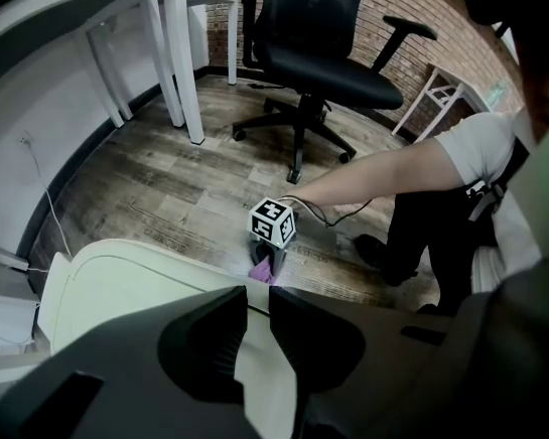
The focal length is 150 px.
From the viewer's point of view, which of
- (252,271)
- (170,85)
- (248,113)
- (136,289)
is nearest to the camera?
(136,289)

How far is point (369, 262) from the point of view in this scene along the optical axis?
0.582 m

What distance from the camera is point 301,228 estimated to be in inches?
23.29

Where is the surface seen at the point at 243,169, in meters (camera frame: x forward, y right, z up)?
(0.653, -0.138, 0.225)

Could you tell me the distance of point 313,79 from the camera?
0.978 feet

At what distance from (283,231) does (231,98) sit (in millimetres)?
1156

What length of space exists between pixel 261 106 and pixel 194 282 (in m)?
1.172

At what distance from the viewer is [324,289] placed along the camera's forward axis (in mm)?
515

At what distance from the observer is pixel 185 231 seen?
0.498 metres

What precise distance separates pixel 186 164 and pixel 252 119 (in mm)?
383

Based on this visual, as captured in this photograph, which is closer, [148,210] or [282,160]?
[148,210]

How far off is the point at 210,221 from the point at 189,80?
561 mm

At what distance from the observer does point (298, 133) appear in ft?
2.070

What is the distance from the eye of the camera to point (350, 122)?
1047 millimetres

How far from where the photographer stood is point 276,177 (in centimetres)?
66.7

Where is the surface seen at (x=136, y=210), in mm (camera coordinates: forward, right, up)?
(480, -563, 31)

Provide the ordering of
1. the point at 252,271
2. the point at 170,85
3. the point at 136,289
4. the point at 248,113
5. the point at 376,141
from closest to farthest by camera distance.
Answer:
1. the point at 136,289
2. the point at 252,271
3. the point at 170,85
4. the point at 248,113
5. the point at 376,141

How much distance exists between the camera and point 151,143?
628mm

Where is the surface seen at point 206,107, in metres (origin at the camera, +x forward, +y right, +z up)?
(0.829, -0.451, 0.773)

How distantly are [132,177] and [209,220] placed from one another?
47.4 centimetres

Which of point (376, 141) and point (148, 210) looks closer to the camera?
point (148, 210)

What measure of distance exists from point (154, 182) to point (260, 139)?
572 millimetres
